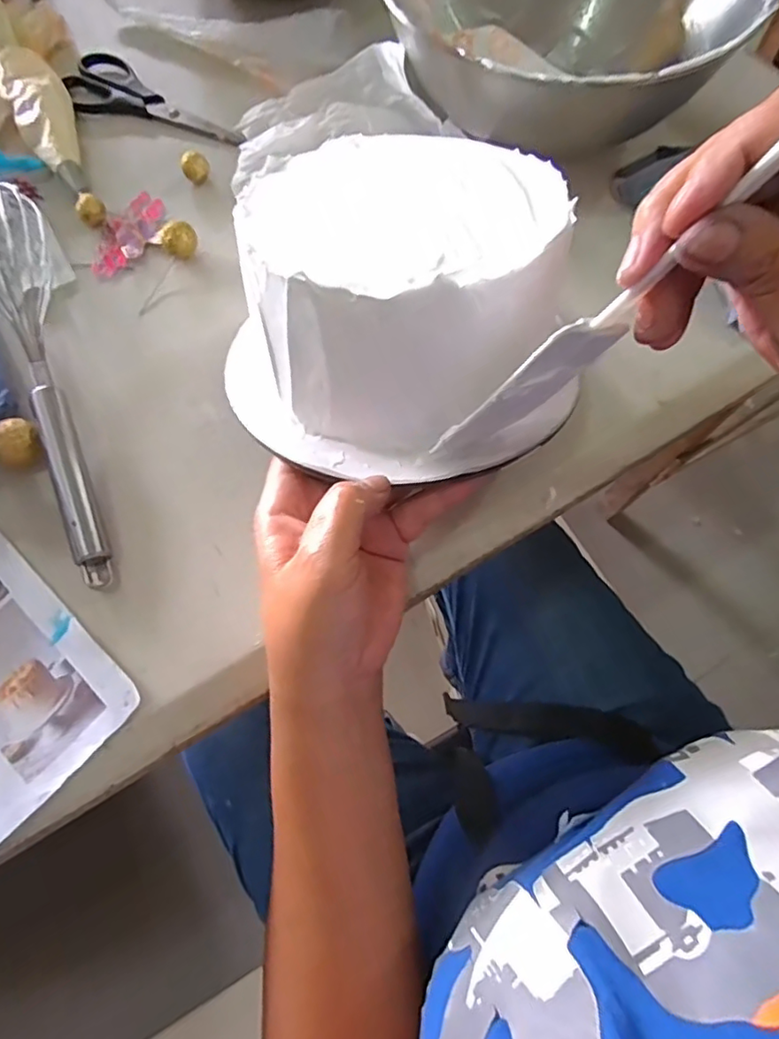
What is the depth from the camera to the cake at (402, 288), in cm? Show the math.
Edge pixels: (225, 385), (579, 385)
Physical size across the line of sight ≈ 17.9 cm
Size in the image = 579 − 225 = 354 px
Focal length ≈ 570 px
Distance from the camera = focal length × physical size ÷ size in the image = 570 × 17.9 ÷ 354 = 28.8 cm
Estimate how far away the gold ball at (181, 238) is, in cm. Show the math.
Edge pixels: (181, 221), (181, 260)
Physical size across the line of sight ≈ 2.6 cm
Size in the image = 260 − 221 = 39 px
Distance from the camera = focal length × physical size ÷ size in the image = 570 × 2.6 ÷ 39 = 38.0 cm
